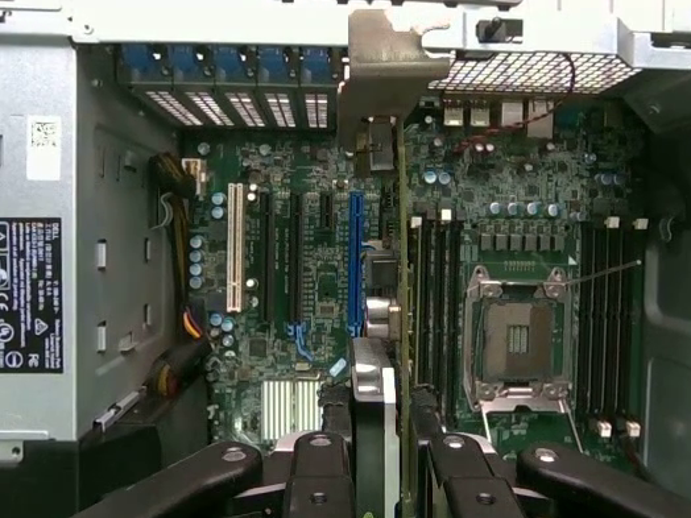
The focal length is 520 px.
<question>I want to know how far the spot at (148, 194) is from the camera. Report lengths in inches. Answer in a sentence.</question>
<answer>The spot at (148, 194) appears at a camera distance of 11.7 in.</answer>
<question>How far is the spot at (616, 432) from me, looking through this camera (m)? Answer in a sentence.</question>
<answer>Looking through the camera, the spot at (616, 432) is about 0.357 m away.</answer>
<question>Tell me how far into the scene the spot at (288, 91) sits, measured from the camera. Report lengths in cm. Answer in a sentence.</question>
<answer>The distance from the camera to the spot at (288, 91) is 26.0 cm.</answer>
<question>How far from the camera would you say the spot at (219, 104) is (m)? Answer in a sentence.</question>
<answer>The distance from the camera to the spot at (219, 104) is 0.285 m.</answer>
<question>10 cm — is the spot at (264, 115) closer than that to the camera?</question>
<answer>Nope.</answer>
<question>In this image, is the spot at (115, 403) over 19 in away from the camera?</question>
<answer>Nope.</answer>
